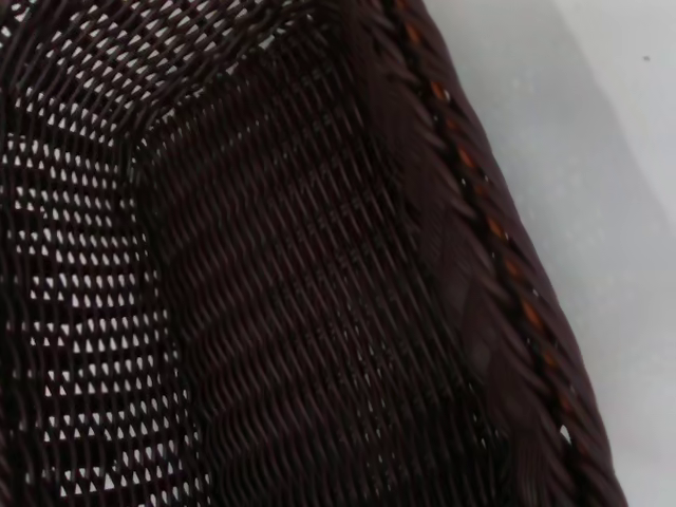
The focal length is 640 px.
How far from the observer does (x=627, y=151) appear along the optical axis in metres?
0.26

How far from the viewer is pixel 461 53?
29.0 cm

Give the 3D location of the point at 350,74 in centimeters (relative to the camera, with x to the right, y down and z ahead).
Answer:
(0.2, -8.9, 31.5)

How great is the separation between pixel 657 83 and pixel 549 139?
0.04m

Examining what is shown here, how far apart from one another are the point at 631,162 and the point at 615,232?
0.03 metres

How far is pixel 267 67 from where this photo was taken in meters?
0.34

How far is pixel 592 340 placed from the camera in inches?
10.31

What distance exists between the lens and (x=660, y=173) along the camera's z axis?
25.4 cm

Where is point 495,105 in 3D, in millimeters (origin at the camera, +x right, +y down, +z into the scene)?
(66, -66, 283)

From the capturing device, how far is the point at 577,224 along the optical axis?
0.27 meters

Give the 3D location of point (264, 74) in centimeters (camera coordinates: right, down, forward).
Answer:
(-4.3, -9.6, 34.0)

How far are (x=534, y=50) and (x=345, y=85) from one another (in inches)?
3.55

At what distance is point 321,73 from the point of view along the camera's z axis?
0.32 m

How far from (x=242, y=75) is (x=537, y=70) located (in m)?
0.15

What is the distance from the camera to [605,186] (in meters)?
0.26

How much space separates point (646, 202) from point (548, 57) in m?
0.07

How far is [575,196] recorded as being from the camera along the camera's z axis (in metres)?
0.27

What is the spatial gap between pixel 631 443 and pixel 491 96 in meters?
0.15
